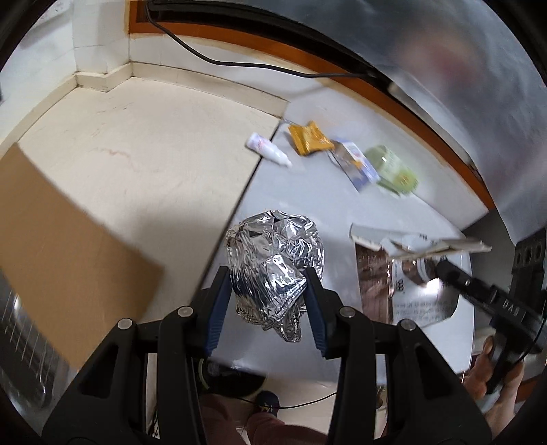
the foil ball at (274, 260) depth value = 11.2 centimetres
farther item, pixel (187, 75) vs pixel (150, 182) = pixel (187, 75)
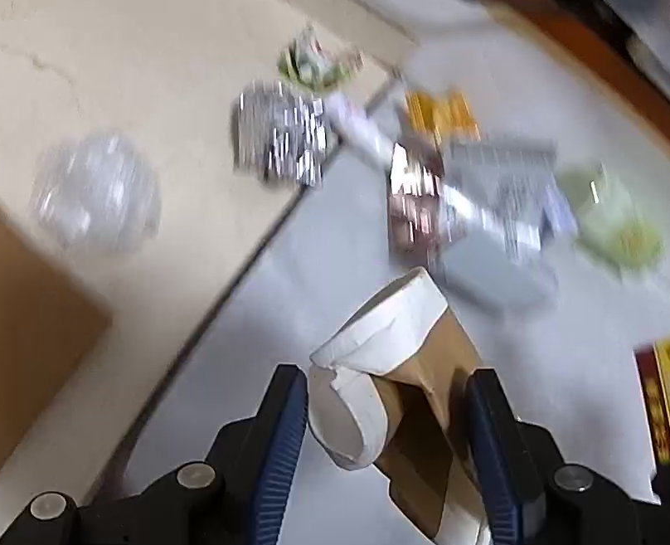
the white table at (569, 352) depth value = 37.6 centimetres
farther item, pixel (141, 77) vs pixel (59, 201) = pixel (141, 77)
